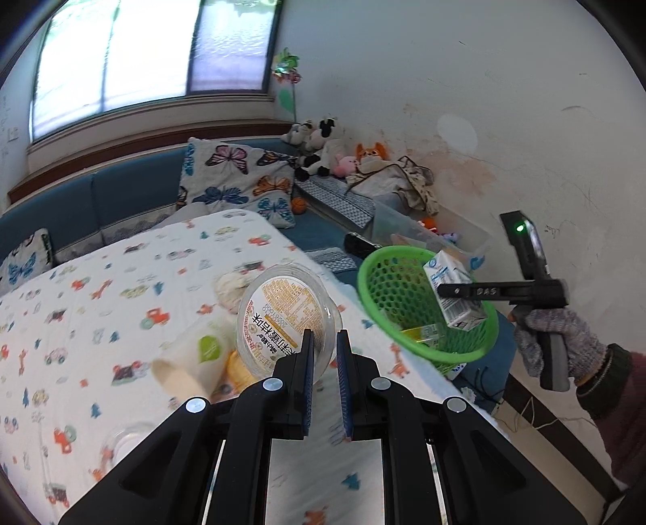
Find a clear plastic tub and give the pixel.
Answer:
[289,319]

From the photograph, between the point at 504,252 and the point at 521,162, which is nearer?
the point at 521,162

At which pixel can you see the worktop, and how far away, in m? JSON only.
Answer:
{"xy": [121, 283], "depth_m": 0.313}

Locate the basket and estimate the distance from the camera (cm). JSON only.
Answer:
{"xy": [388, 283], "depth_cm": 51.7}

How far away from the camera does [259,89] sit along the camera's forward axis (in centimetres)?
161.1

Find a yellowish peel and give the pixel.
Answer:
[240, 370]

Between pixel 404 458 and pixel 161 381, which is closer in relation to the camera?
pixel 404 458

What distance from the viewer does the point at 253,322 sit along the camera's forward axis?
0.138 meters

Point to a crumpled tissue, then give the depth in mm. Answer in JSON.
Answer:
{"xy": [228, 287], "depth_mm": 291}

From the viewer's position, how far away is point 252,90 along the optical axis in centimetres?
158.7

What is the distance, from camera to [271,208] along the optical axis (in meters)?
1.110

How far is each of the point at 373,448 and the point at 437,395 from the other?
105 mm

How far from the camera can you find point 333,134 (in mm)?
1174

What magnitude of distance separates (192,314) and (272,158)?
1.086 meters

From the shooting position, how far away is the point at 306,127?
49.45 inches

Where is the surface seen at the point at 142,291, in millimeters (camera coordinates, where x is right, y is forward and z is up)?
(-277, 310, -25)

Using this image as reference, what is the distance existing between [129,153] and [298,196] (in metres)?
1.051

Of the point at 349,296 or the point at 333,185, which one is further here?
the point at 333,185

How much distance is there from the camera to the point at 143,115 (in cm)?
110.4

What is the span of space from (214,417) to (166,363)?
0.144 meters

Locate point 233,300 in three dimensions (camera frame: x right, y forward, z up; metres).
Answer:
(-0.111, 0.295, -0.032)

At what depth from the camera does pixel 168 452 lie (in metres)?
0.045

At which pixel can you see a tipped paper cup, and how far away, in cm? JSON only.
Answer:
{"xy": [194, 360], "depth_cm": 18.4}
